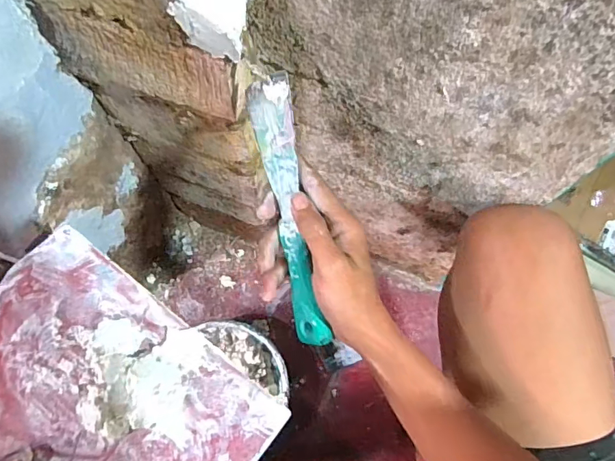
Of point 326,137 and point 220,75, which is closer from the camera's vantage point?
point 220,75

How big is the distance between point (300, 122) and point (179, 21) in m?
0.18

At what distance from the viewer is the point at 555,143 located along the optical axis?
1.126 feet

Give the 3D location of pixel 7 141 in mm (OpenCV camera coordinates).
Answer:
(-252, -74, 387)

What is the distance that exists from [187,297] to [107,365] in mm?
476

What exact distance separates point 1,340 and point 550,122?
0.40 meters

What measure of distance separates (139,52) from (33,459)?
0.951ft

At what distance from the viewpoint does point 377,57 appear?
336 mm

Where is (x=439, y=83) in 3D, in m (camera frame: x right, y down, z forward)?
(0.095, -0.107, 0.334)

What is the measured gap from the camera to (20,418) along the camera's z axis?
279 mm

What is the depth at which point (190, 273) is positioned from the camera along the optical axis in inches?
30.28

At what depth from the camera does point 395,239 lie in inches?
25.66

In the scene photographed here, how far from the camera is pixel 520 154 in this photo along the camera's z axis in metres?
0.37

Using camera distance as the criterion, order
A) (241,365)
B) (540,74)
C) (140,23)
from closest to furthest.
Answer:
(540,74)
(140,23)
(241,365)

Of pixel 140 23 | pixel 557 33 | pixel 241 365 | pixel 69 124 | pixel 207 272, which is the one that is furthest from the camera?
pixel 207 272

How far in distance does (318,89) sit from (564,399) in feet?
1.07

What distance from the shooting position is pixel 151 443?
282 millimetres

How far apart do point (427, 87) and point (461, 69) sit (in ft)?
0.11

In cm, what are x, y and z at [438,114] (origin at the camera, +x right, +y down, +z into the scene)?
(10.4, -9.2, 36.5)

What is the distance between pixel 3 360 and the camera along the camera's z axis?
292 mm

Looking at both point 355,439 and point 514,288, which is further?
point 355,439

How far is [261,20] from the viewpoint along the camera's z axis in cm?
34.7

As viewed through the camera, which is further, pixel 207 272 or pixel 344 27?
pixel 207 272
